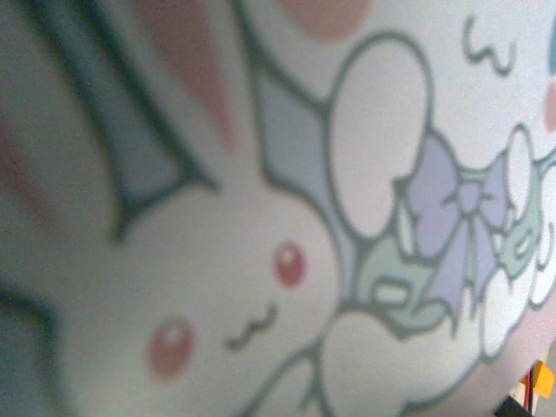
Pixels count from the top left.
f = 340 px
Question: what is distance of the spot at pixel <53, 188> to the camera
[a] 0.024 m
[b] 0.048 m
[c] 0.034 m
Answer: [a] 0.024 m

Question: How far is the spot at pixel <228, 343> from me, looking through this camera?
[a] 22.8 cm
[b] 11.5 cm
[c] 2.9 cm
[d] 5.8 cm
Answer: [c] 2.9 cm

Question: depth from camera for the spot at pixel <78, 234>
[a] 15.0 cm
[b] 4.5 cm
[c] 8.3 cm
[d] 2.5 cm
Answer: [d] 2.5 cm

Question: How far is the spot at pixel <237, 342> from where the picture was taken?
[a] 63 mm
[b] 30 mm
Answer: [b] 30 mm

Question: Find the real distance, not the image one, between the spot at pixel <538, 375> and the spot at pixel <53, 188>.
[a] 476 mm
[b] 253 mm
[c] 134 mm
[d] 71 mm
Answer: [a] 476 mm

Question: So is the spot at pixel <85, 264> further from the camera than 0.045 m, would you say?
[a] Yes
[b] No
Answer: [b] No

